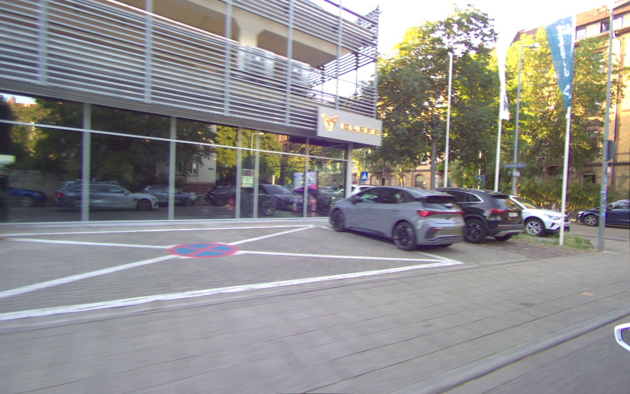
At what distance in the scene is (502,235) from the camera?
10487 mm

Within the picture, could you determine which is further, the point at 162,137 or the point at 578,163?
the point at 578,163

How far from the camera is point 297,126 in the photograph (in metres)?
12.1

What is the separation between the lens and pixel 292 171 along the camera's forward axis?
16341 millimetres

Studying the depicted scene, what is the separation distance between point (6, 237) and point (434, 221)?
9.08m

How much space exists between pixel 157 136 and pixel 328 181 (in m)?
41.9

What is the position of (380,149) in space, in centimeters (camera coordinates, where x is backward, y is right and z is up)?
(-1645, 322, 241)

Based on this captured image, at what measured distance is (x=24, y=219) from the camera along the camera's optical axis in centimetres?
788

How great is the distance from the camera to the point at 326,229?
10.2m

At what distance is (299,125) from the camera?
11800 millimetres

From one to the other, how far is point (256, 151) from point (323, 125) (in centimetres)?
257

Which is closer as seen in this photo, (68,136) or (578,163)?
(68,136)

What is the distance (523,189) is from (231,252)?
2853 cm

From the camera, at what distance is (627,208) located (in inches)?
729

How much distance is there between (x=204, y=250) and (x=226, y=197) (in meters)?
4.95

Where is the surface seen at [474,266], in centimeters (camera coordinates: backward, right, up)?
(-659, 321, -131)

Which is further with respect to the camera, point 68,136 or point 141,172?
point 141,172

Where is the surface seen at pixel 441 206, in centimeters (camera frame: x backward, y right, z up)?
(-791, 303, -17)

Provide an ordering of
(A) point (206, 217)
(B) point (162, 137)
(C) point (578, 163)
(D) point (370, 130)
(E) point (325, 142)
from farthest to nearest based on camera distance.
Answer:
(C) point (578, 163), (E) point (325, 142), (D) point (370, 130), (A) point (206, 217), (B) point (162, 137)

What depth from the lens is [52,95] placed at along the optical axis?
7968 mm

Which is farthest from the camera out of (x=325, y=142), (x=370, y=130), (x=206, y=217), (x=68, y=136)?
(x=325, y=142)

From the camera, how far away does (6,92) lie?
8073 millimetres

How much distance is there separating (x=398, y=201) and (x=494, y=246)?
312 centimetres
